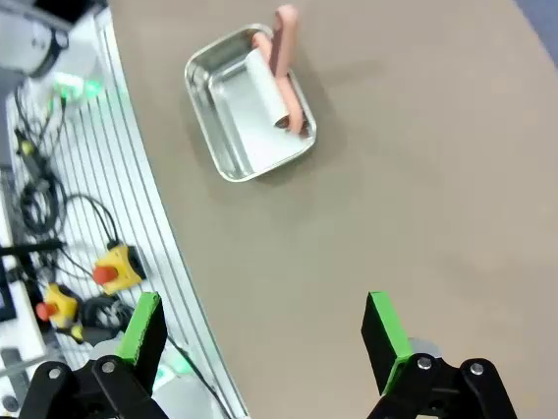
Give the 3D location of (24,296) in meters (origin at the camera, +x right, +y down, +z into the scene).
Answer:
(-0.668, 0.229, 0.746)

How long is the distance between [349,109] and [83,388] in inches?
16.58

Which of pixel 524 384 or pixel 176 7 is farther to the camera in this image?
pixel 176 7

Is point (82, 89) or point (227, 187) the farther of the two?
point (82, 89)

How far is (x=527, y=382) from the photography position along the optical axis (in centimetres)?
36.4

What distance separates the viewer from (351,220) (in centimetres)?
43.4

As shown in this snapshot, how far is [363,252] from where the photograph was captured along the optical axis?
1.406 ft

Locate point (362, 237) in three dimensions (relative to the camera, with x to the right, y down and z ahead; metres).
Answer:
(0.103, 0.034, 0.429)

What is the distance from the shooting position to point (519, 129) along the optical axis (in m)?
0.376

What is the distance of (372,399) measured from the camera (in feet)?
1.384

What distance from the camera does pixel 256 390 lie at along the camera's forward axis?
46.4 centimetres

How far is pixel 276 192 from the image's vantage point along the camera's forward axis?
45.9cm

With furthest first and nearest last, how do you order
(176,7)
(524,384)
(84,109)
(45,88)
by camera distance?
1. (84,109)
2. (45,88)
3. (176,7)
4. (524,384)

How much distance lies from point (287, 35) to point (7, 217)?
89.4cm

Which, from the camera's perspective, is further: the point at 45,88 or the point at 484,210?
the point at 45,88

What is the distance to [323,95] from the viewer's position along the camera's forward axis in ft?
1.457

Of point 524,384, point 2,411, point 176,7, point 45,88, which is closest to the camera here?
point 524,384

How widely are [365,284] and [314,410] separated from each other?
196mm

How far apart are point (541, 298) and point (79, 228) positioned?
0.888 metres

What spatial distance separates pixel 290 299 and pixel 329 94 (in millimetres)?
270

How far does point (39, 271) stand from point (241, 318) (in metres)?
0.627

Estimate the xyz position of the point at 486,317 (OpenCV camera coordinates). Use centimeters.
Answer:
(26.5, 13.6, 38.5)

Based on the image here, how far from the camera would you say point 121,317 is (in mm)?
675
